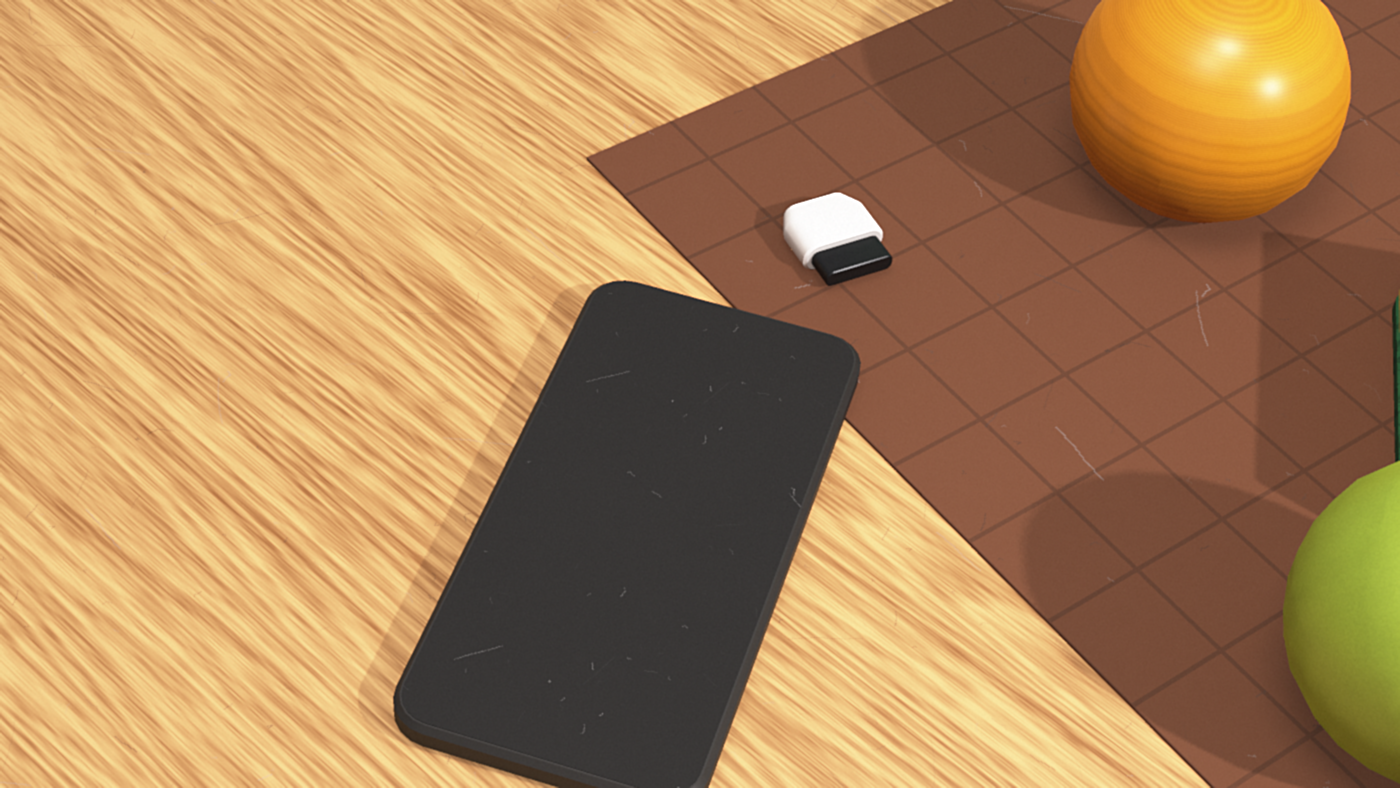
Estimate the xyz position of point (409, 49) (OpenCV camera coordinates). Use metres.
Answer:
(-0.088, -0.105, 0.748)

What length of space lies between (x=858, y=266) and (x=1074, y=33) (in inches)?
5.49

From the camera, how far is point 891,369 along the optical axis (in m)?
0.669

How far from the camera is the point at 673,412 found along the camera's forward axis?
2.105ft

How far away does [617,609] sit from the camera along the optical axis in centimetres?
59.6

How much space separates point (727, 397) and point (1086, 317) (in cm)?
11.1

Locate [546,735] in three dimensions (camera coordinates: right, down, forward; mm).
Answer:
(-36, 79, 570)

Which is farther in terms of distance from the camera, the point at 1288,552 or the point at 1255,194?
the point at 1255,194

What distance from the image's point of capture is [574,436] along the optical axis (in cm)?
63.3

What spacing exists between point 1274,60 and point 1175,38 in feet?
0.089

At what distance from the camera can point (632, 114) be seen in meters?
0.735

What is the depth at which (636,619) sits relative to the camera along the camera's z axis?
1.951 ft

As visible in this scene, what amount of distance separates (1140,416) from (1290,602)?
10.1cm

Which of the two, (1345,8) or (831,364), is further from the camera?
(1345,8)

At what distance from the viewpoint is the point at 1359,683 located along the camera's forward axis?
550 mm

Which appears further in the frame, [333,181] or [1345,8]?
[1345,8]

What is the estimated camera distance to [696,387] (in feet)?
2.126
